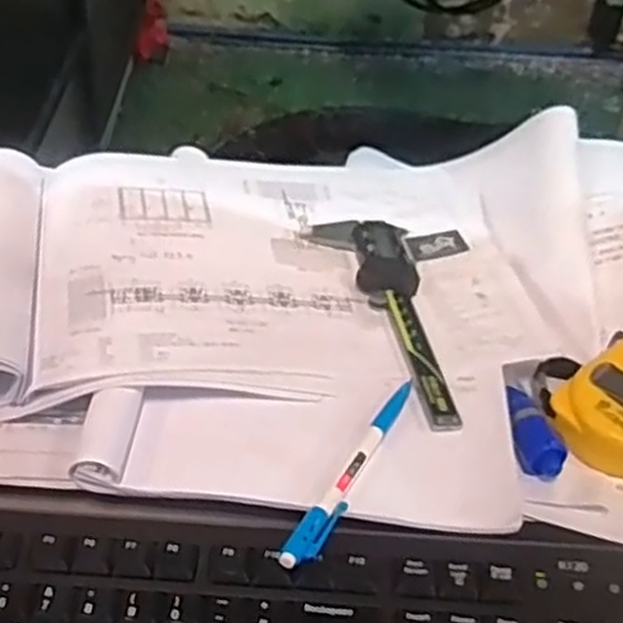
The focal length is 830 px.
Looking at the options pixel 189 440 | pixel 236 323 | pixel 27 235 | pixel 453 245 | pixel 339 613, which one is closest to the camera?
pixel 339 613

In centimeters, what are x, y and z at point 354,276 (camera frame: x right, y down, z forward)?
(2.5, -1.9, 52.2)

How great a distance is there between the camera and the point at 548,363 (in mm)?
476

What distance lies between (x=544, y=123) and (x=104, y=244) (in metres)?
0.302

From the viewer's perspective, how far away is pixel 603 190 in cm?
57.2

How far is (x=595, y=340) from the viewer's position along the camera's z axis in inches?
20.20

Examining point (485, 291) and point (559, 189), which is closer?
point (485, 291)

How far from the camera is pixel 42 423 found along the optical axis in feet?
1.374

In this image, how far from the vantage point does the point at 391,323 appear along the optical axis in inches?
19.20

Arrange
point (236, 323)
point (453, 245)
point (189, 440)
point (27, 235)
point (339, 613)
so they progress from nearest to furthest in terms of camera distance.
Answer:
1. point (339, 613)
2. point (189, 440)
3. point (236, 323)
4. point (27, 235)
5. point (453, 245)

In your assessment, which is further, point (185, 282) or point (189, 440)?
point (185, 282)

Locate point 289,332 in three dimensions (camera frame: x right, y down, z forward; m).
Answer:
(-0.013, 0.013, 0.464)

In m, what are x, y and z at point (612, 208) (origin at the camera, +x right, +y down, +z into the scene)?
(0.185, -0.060, 0.561)

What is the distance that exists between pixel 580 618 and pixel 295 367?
0.186 meters

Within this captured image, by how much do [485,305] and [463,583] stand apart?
0.625ft

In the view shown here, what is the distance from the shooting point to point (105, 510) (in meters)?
0.379

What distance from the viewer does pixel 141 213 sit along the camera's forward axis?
20.63 inches

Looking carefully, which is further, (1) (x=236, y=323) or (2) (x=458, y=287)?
(2) (x=458, y=287)

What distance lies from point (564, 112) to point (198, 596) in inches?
16.07

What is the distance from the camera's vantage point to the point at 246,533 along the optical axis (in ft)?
1.216

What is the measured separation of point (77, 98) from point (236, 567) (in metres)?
2.211

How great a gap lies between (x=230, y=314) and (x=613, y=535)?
0.227 metres

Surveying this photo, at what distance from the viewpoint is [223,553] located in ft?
1.194
